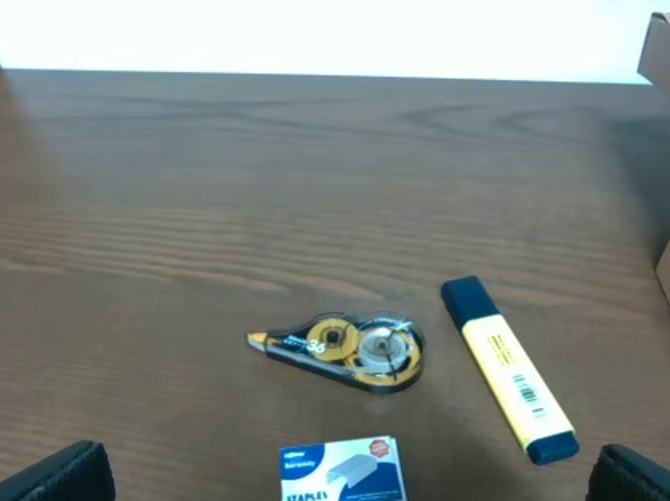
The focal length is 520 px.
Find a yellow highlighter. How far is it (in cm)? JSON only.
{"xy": [542, 429], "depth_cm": 23.9}
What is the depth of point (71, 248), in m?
0.370
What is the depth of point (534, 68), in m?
0.550
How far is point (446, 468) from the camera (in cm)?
24.1
